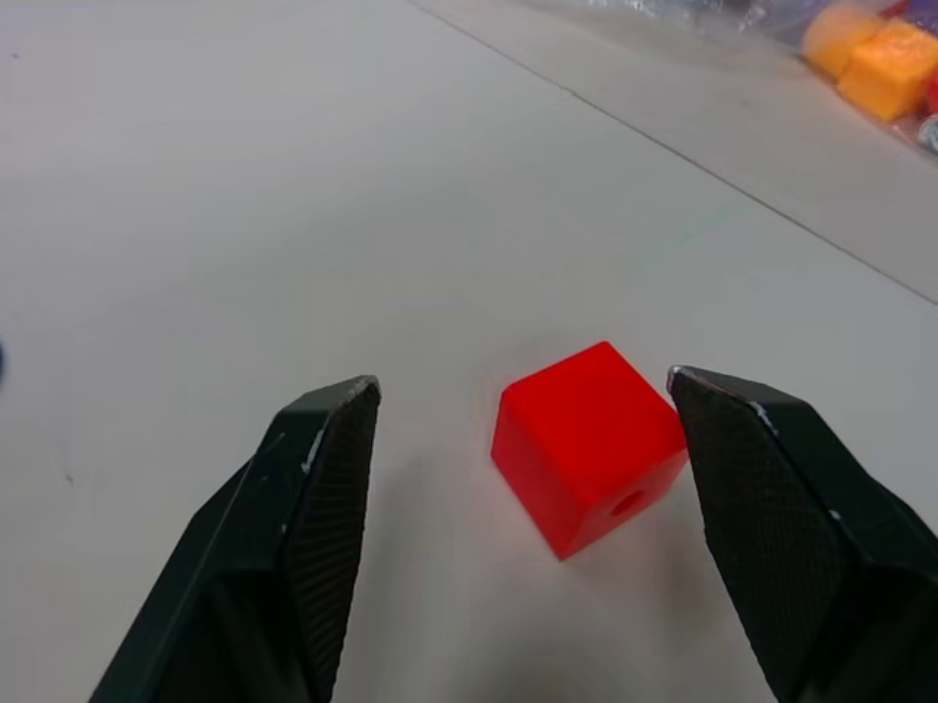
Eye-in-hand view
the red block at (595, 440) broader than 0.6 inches yes
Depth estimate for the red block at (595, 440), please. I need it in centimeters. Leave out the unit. 10.0
